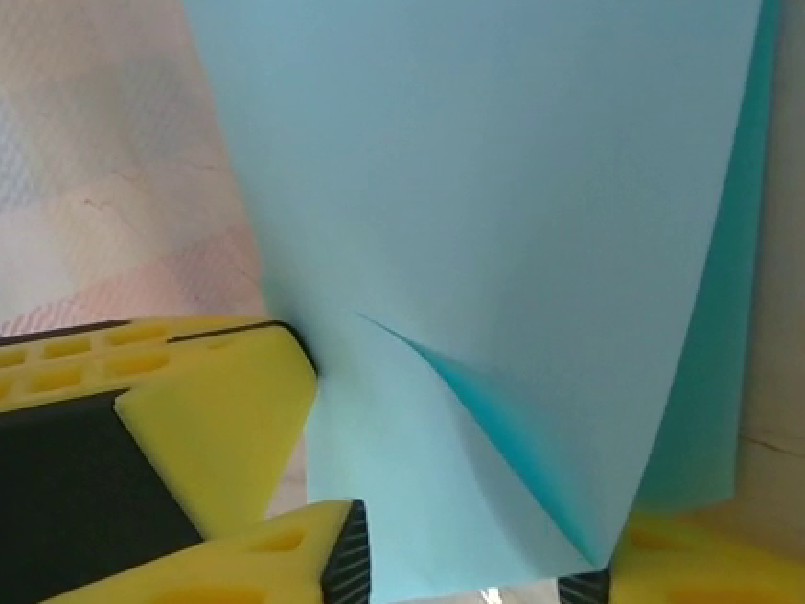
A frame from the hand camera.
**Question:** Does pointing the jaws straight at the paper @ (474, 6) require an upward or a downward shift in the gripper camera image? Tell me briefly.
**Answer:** Up, as the camera sees it.

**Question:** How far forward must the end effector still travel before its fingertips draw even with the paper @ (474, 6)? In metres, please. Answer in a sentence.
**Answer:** I'd say 0.015 m.

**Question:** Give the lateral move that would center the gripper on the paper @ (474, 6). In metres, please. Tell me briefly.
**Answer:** 0.001 m right or so.

